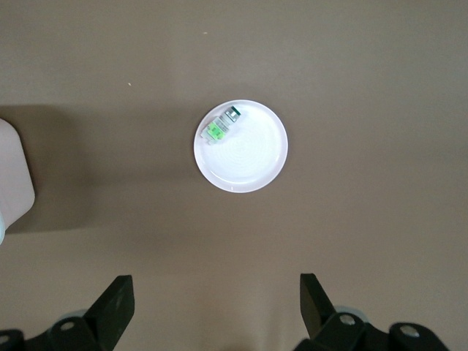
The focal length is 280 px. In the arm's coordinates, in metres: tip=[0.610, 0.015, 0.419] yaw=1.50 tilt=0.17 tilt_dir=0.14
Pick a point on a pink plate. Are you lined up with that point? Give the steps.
Pink plate: pixel (252, 157)
Spot straight below the gripper: (220, 148)
Gap right in the picture: about 0.065 m
Gap up in the picture: about -0.020 m
Picture right, in the arm's axes = (cos(yaw), sin(yaw)) = (cos(1.50), sin(1.50)) = (0.071, 0.997)
Picture up, in the arm's axes = (-sin(yaw), cos(yaw)) = (-0.997, 0.071)
Move = gap right * picture right + gap up * picture up = 0.065 * (0.071, 0.997) + (-0.020) * (-0.997, 0.071) = (0.025, 0.063) m
New position = tip + move = (0.610, 0.015) + (0.025, 0.063) = (0.635, 0.078) m
Distance to move = sqrt(0.025^2 + 0.063^2) = 0.068 m
Lined up (within 0.02 m)? 0.068 >= 0.02, so no
